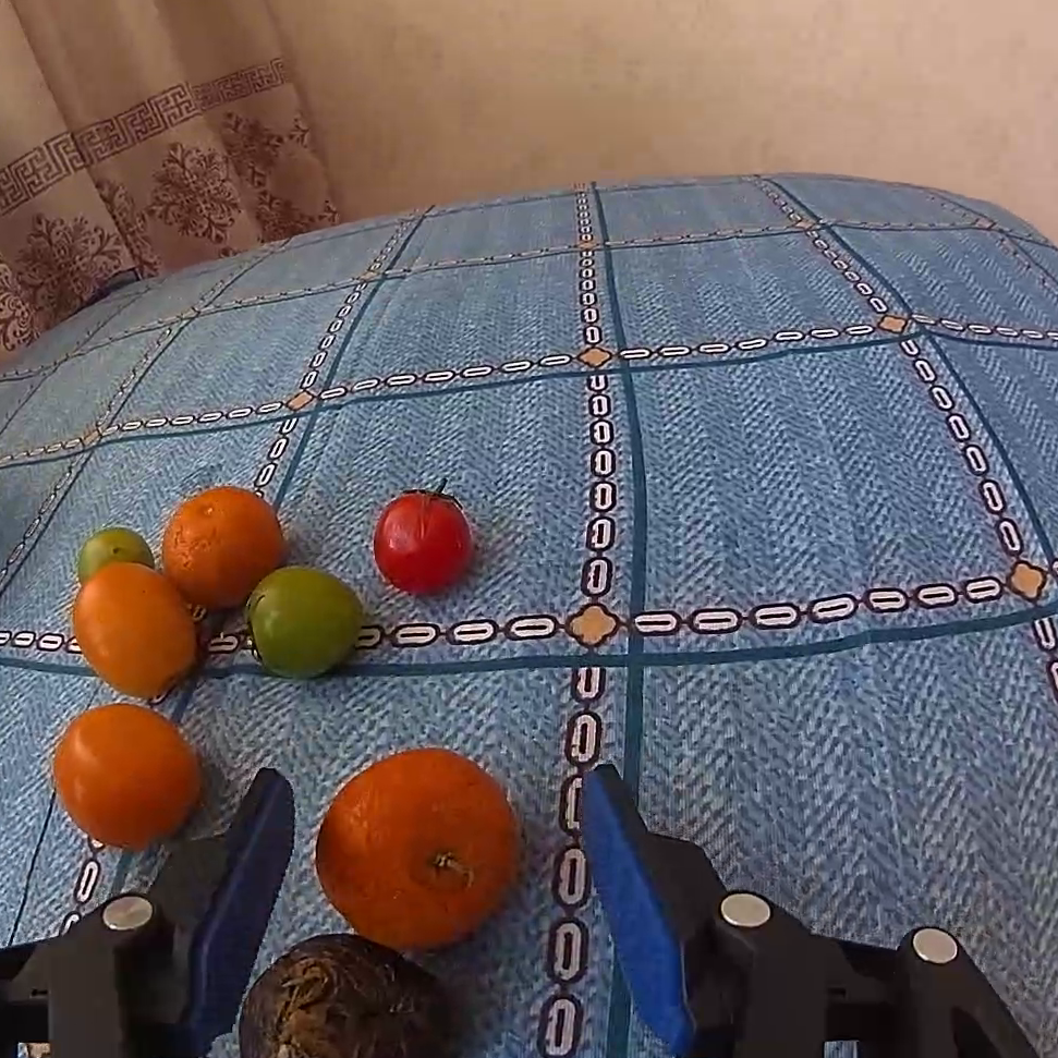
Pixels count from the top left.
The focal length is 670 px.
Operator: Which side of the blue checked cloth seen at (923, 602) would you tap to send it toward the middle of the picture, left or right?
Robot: Right
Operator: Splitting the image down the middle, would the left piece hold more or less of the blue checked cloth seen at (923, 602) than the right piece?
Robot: Less
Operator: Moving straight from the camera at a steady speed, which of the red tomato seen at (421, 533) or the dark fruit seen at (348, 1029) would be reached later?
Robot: The red tomato
